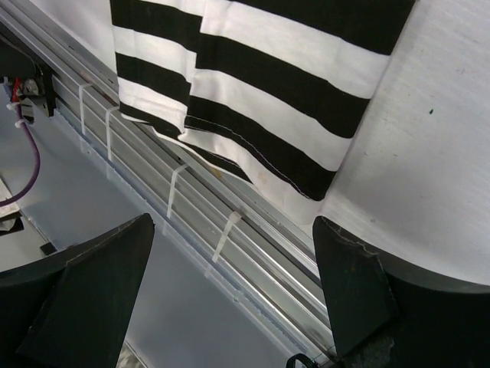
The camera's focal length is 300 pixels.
How much approach distance remains between the fingertips and the striped cloth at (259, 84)?
A. 2.2 centimeters B. 3.9 centimeters C. 6.9 centimeters
C.
Does the end effector need a leftward or rightward shift to align with the striped cloth?
A. left B. right
B.
